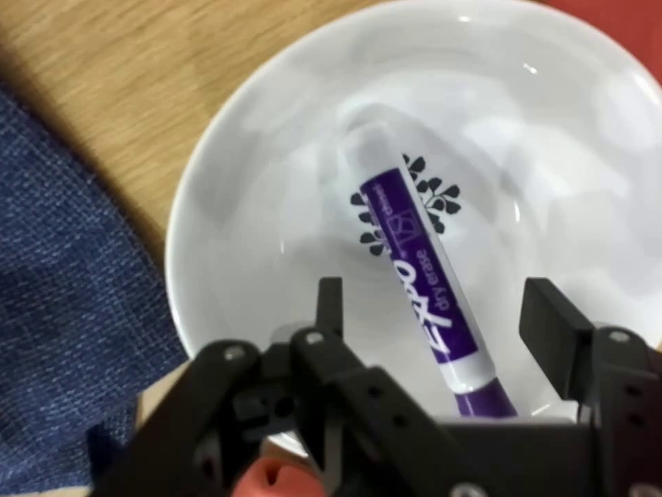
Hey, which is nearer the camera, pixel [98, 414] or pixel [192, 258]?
Pixel [192, 258]

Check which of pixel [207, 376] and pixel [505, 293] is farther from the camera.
Pixel [505, 293]

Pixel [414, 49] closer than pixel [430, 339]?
Yes

